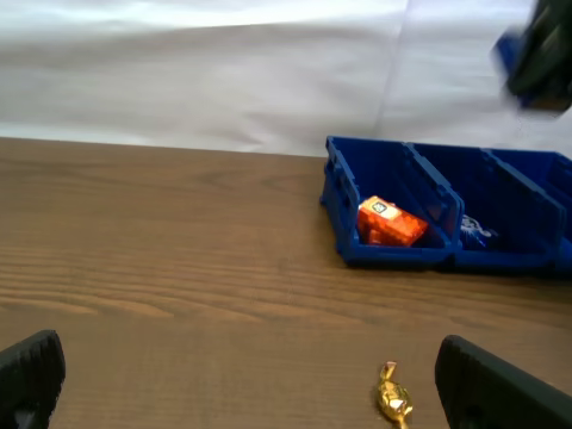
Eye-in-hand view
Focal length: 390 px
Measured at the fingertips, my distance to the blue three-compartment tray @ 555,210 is 396 mm.
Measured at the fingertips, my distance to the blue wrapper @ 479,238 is 393 mm.
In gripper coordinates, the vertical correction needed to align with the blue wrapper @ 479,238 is 127 mm down.
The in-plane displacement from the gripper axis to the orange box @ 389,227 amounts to 128 mm right and 107 mm down.
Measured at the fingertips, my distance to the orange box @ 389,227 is 321 mm.
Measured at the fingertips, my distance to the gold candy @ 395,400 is 213 mm.
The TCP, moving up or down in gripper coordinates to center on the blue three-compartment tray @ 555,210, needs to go 82 mm down.
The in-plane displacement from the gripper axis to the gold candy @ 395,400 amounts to 96 mm right and 153 mm down.
